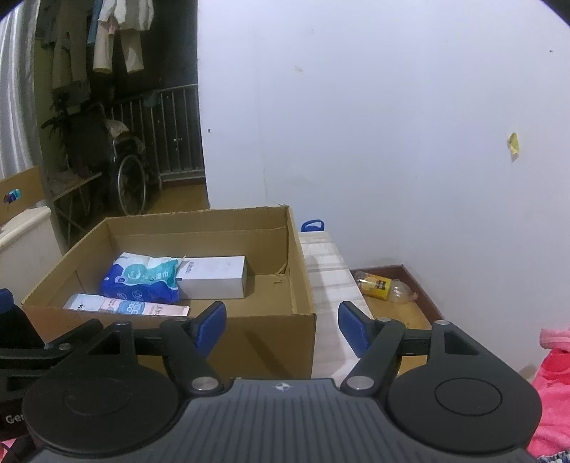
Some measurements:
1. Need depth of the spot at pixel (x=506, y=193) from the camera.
I'd estimate 49.5 cm.
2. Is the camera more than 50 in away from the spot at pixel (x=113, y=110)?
Yes.
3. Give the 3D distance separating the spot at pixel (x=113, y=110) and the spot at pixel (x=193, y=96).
They're about 74.0 cm apart.
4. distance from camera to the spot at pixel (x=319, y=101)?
That's 80.0 cm.
